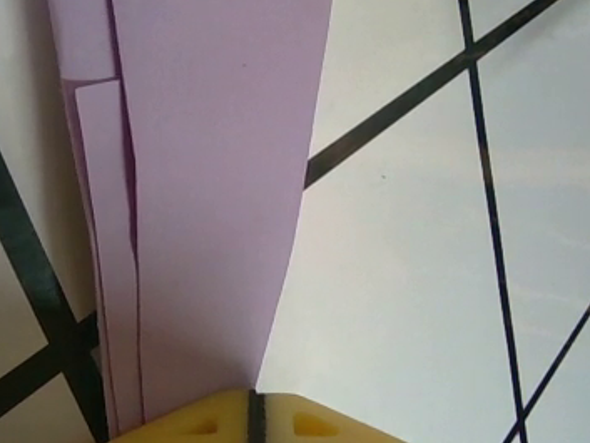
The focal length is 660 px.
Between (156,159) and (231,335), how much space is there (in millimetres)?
28

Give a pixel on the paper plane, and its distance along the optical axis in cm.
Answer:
[208, 81], 8.3 cm

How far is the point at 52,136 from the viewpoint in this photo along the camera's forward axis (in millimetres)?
70

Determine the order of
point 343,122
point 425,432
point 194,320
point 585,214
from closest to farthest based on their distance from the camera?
1. point 194,320
2. point 343,122
3. point 425,432
4. point 585,214

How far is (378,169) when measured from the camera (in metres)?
0.118

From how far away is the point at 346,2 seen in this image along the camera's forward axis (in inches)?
4.13

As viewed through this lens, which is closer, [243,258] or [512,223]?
[243,258]

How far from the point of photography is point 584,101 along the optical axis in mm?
188

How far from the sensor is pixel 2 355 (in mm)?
70

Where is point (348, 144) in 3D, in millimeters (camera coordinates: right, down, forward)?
(9, -13, 110)

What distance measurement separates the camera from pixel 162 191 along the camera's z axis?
80 millimetres

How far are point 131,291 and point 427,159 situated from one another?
2.78 inches

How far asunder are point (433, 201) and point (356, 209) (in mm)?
25

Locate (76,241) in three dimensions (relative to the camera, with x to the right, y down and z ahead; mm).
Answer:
(-25, 2, 75)

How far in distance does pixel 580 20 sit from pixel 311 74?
0.374 feet

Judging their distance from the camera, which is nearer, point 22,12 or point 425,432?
point 22,12

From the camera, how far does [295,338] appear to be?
107 millimetres

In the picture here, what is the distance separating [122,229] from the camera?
77 mm
